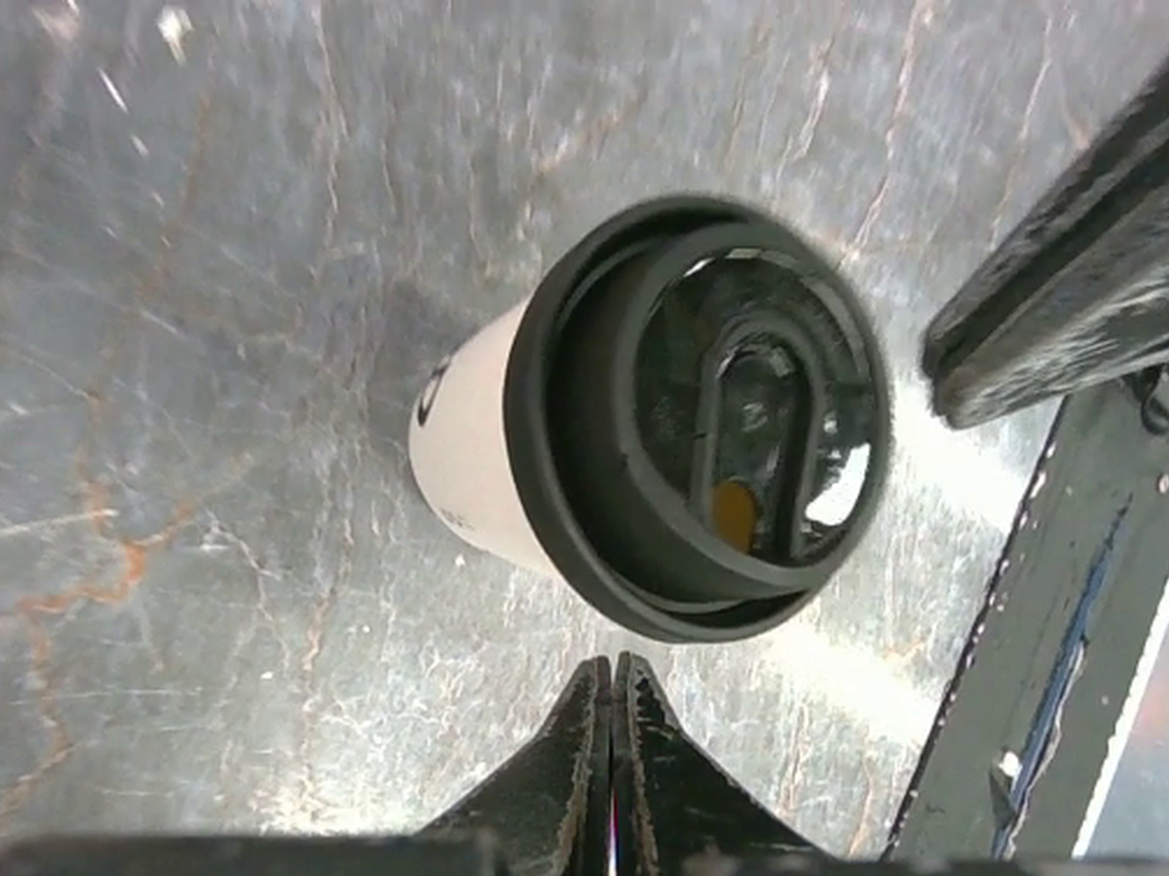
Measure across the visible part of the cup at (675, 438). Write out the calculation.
Physical span ~ 7.6 cm
Opposite edges: (541, 284), (812, 594)
Span in pixels = sqrt((812 - 541)**2 + (594 - 284)**2) = 412 px
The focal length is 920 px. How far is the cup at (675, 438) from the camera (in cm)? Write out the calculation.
Depth = focal length * physical span / span in pixels = 920 * 7.6 / 412 = 17.0 cm
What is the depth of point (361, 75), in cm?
25.0
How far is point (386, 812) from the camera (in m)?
0.268
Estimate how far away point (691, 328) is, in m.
0.164
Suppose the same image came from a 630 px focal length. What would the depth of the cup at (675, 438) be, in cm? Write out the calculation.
Depth = focal length * physical span / span in pixels = 630 * 7.6 / 412 = 11.6 cm
